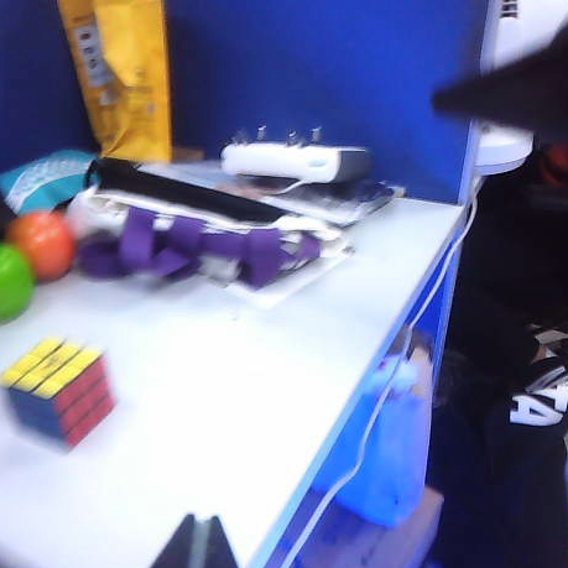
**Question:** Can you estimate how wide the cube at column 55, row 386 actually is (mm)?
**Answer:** 81

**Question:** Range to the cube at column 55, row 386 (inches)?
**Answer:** 16.1

